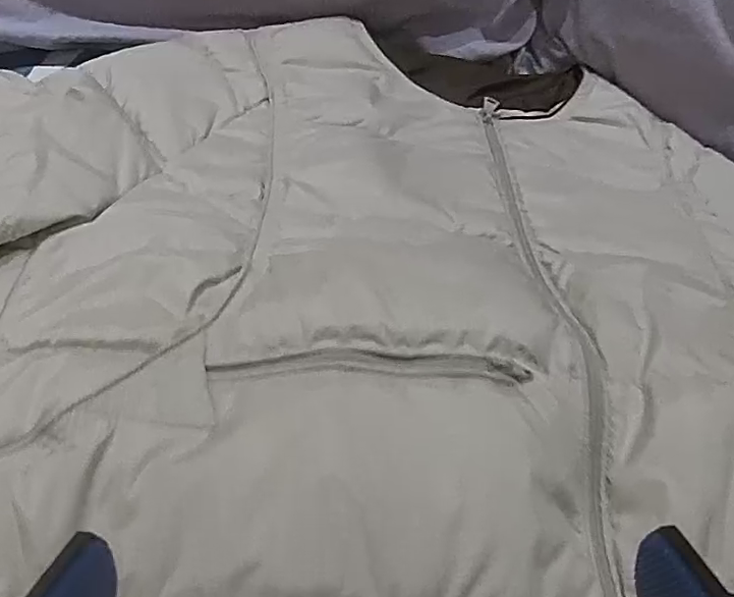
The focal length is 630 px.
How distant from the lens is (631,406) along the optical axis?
255 millimetres

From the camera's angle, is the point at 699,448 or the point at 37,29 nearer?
the point at 699,448

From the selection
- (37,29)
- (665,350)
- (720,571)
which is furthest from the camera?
(37,29)

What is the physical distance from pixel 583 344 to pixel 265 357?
0.14 meters

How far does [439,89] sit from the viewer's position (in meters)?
0.46

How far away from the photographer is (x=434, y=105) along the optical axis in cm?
44.0

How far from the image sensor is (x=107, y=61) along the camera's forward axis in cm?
39.6

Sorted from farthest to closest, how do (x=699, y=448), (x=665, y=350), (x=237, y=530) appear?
(x=665, y=350)
(x=699, y=448)
(x=237, y=530)

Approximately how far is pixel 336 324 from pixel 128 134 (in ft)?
0.61

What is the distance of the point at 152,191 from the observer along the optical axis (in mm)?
309

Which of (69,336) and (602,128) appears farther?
(602,128)

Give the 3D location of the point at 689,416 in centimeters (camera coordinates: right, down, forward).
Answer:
(14.5, 5.0, 25.0)

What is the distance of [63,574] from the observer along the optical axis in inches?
3.36

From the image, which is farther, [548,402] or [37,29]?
[37,29]

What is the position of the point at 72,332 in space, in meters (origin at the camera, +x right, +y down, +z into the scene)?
(-0.121, 0.012, 0.236)

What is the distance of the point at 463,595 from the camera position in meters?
0.18

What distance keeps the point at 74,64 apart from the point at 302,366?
36.4 centimetres

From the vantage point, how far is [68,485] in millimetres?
186

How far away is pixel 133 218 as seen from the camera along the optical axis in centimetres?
28.9

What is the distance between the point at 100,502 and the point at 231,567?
51 mm

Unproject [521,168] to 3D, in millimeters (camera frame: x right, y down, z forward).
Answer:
(104, -89, 409)

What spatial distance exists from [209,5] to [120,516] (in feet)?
1.31

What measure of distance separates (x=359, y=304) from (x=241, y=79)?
9.12 inches
